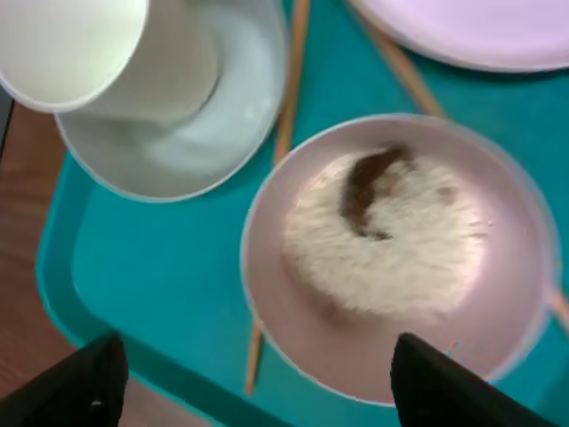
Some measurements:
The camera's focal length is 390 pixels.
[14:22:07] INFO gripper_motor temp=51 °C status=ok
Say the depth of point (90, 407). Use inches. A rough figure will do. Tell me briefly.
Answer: Looks like 3 inches.
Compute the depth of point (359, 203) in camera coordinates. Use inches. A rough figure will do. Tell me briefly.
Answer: I'd say 8 inches.
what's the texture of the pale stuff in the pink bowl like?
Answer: lumpy and grainy
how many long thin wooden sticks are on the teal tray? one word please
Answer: two
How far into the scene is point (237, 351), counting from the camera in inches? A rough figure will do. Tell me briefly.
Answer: Approximately 9 inches.
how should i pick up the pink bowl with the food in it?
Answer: grip it by the rim and keep it level so nothing spills out.
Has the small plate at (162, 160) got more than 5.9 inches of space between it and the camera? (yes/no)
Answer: yes
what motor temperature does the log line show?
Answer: the log shows the gripper motor at 51 °c.
